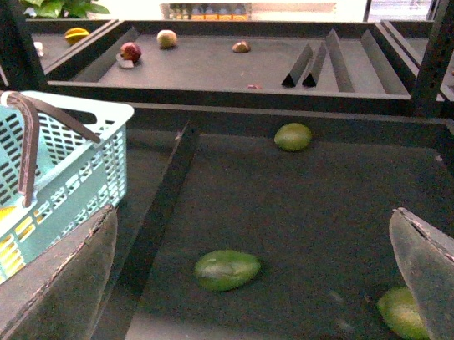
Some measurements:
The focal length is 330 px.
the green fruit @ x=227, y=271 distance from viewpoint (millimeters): 498
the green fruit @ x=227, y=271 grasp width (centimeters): 6
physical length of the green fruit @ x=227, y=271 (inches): 4
